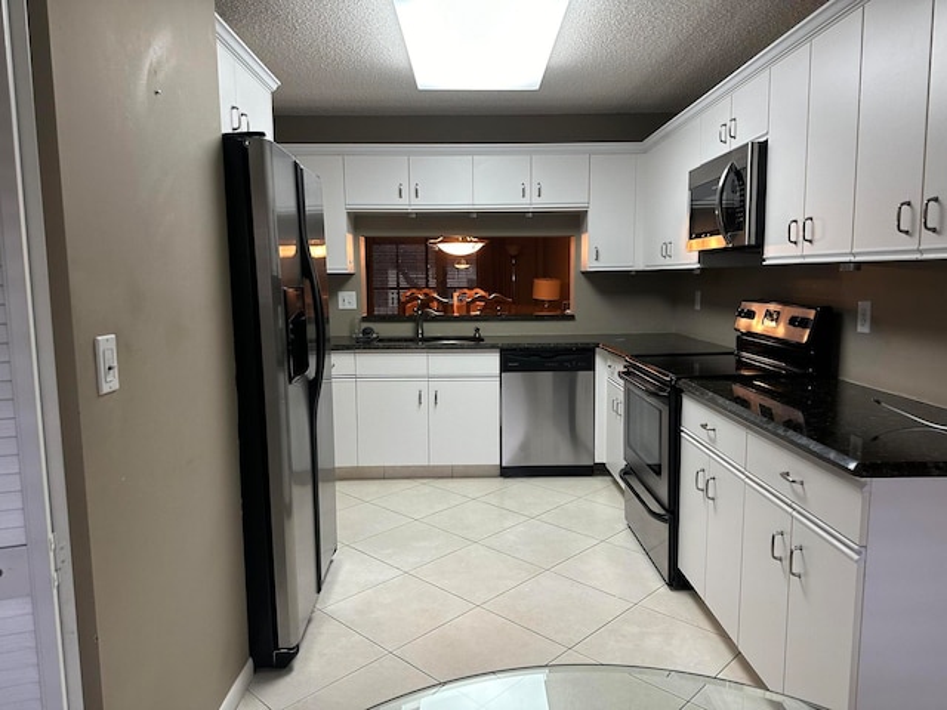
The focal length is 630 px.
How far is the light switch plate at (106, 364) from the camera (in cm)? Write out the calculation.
Edges: (104, 335), (109, 394)
Physical size ~ 12.0 cm
Apparent size = sqrt((109 - 104)**2 + (394 - 335)**2) = 59 px
Distance = focal length * physical size / apparent size = 630 * 12.0 / 59 = 128.1 cm
